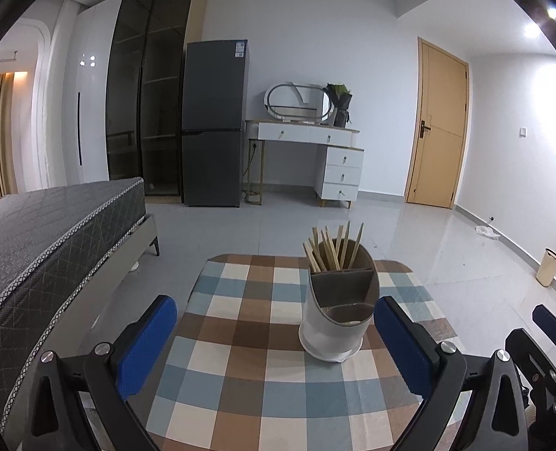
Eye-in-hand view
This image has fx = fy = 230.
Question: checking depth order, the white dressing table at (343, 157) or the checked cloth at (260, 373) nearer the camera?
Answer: the checked cloth

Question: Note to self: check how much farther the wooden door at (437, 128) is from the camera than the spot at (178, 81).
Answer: 0.66 meters

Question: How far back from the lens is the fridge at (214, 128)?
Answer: 1.61 meters

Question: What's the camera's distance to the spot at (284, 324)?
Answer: 0.41 meters

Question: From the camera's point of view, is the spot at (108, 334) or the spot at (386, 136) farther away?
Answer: the spot at (386, 136)

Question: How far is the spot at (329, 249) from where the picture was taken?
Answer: 0.34 meters

